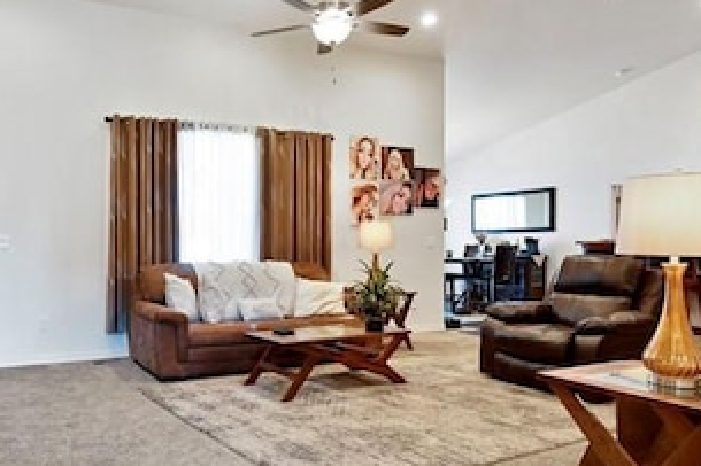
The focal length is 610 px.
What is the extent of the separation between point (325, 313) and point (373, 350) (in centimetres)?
87

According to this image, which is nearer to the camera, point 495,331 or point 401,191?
point 495,331

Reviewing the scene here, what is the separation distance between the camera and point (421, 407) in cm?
408

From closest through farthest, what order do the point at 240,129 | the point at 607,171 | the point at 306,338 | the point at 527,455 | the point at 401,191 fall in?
the point at 527,455, the point at 306,338, the point at 240,129, the point at 401,191, the point at 607,171

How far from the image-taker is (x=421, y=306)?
7.67 meters

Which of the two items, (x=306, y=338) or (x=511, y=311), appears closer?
(x=306, y=338)

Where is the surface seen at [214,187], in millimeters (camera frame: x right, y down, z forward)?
(-1420, -461, 6162)

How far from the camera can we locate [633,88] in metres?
9.18

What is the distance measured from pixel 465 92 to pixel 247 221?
4.13m

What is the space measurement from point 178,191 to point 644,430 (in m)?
4.43

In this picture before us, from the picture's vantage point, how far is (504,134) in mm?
10836

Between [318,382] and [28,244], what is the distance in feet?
9.37

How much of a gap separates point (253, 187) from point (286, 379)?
7.69ft

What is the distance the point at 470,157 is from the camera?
1165 centimetres

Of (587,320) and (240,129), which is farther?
(240,129)

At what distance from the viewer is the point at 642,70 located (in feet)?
29.0

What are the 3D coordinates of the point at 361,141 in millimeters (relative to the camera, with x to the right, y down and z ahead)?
(71, -1042, 7240)

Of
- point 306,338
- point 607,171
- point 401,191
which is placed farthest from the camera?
point 607,171

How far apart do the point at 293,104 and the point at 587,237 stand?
520cm

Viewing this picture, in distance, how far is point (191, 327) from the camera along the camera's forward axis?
189 inches

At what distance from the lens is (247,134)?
6.35 metres

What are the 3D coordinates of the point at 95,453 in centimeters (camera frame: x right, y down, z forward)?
(-133, 114, 295)

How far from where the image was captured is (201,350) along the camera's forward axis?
4.74m
